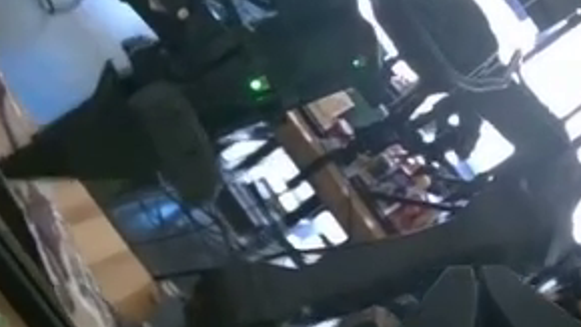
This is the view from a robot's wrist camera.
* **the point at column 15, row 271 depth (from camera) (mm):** 567
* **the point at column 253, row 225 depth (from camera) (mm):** 2822
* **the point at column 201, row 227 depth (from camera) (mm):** 2639
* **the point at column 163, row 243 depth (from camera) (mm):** 2387
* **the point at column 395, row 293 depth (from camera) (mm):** 542
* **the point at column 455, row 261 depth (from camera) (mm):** 544
